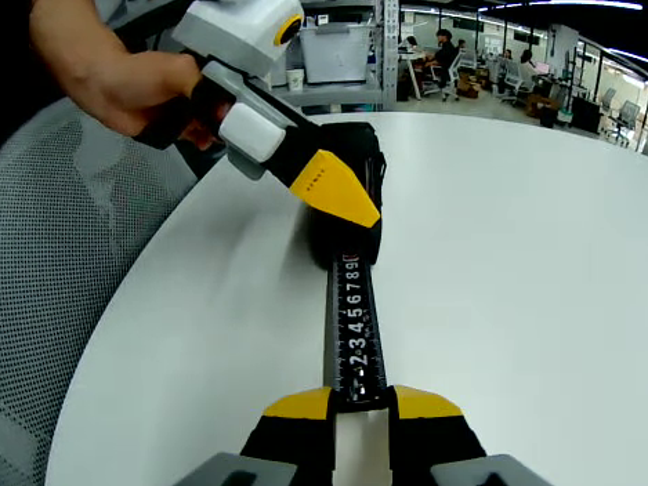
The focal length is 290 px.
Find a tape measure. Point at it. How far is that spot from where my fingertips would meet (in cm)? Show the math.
Where the fingertips would meet: at (374, 382), depth ≈ 12.5 cm
Tape measure: at (358, 365), depth ≈ 12.5 cm
Ahead = object depth - fingertip depth = 12.5 - 12.5 = 0.0 cm
Right of the fingertips ≈ -0.7 cm
Down from the fingertips ≈ -0.9 cm
Straight-line distance = √(ahead² + right² + down²) = √(0.0² + (-0.7)² + (-0.9)²) = 1.1 cm
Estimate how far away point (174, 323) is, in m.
0.162
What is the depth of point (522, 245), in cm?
21.9
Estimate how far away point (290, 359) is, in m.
0.148
